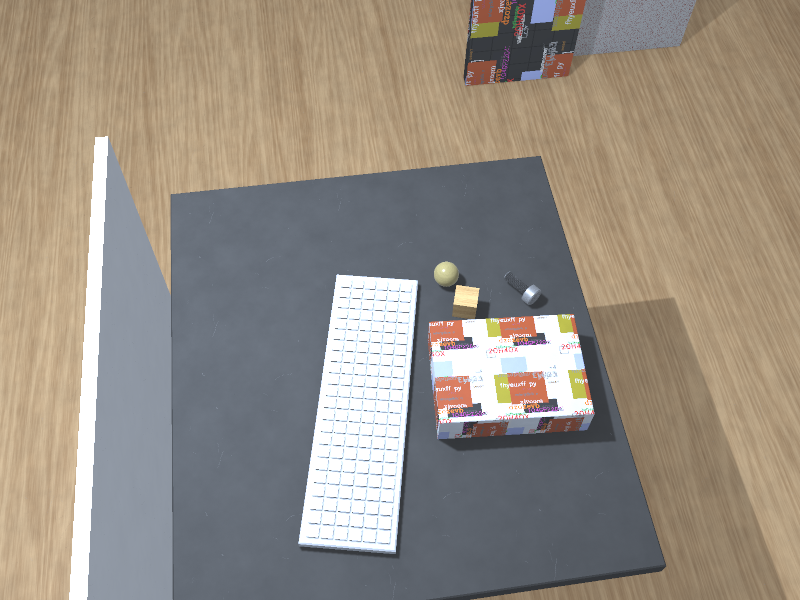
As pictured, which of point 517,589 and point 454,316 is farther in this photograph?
point 454,316

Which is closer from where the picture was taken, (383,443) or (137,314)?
(383,443)

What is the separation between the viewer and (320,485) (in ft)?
3.915

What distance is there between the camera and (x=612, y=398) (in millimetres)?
1288

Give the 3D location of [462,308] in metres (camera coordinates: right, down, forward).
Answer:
(0.096, 0.013, 1.336)

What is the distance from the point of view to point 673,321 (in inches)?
85.05

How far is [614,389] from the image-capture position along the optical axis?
2.058 m

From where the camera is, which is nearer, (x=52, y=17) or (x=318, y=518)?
(x=318, y=518)

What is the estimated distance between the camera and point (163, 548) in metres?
1.419

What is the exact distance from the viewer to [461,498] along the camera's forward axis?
3.947 ft

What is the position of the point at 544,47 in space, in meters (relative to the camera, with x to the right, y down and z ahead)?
(0.417, -0.728, 2.503)

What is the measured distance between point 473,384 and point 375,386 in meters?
0.147

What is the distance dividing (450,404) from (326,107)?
5.009ft

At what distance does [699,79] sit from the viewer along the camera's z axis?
2.618 m

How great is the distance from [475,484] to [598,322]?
103.9 cm

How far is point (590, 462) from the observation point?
1.234 m

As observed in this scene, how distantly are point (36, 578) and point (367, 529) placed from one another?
99.9 cm
